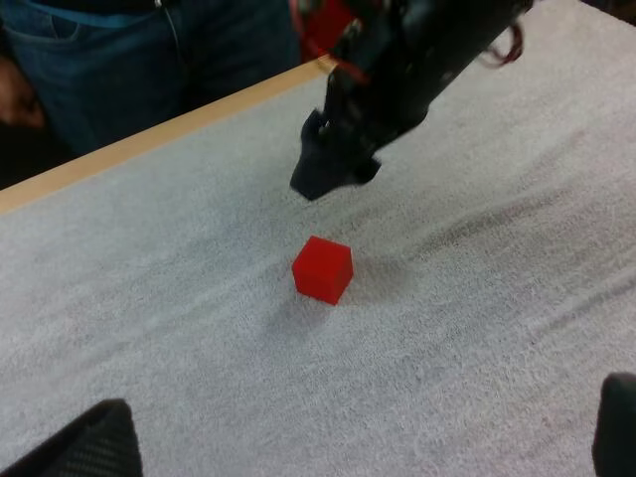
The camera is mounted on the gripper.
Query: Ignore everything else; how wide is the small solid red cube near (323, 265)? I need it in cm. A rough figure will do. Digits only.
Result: 5
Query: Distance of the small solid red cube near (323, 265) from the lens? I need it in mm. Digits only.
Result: 500
